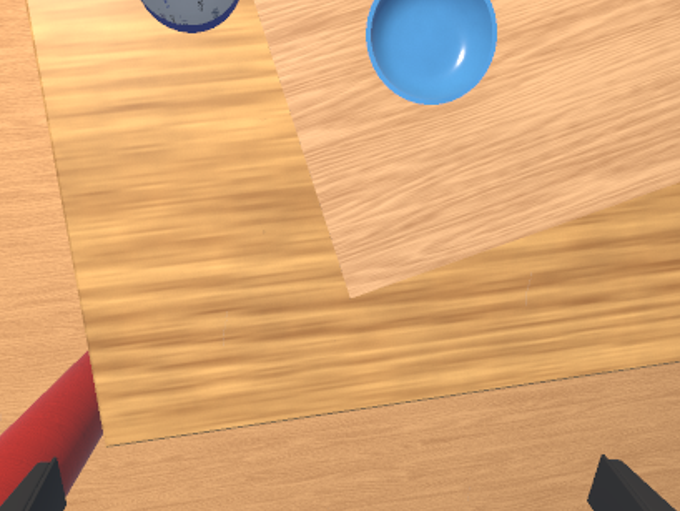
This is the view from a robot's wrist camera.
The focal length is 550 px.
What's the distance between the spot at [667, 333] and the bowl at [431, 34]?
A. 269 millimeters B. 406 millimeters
A.
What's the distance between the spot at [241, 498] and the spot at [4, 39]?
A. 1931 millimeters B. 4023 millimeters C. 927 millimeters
C.
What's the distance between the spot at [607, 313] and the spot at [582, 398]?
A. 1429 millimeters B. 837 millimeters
B.
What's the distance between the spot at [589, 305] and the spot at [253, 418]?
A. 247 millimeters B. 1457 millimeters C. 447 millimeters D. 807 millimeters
A.
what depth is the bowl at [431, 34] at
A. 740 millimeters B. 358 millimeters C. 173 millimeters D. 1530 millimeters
B.
